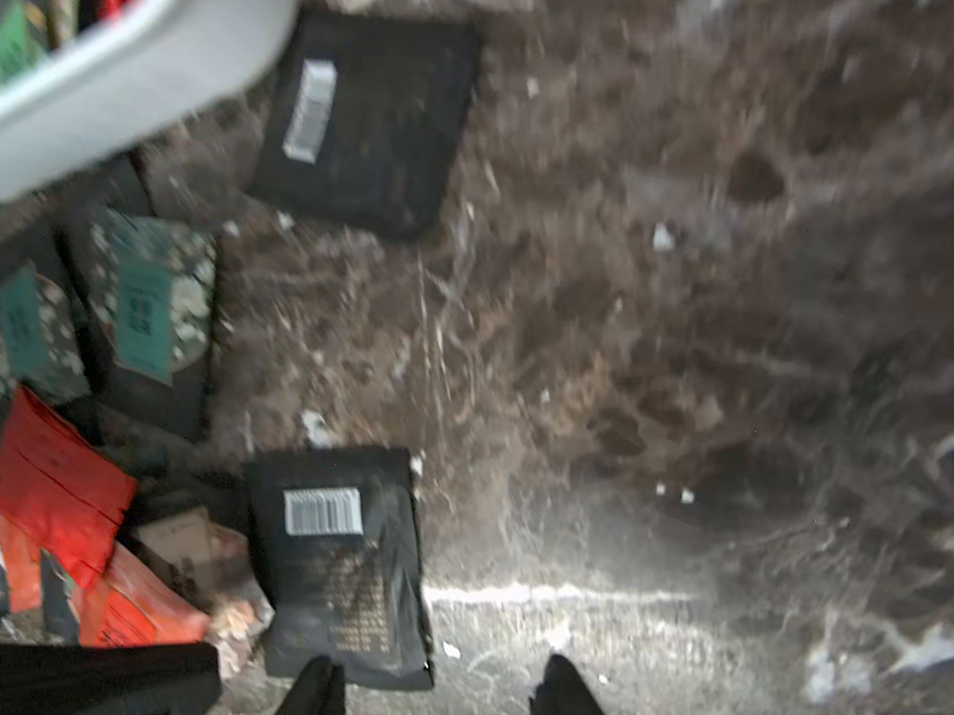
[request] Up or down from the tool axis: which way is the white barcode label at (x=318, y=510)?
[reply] down
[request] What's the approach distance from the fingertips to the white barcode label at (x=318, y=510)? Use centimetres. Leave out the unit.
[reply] 11.1
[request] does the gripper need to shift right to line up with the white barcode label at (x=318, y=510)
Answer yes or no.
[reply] No
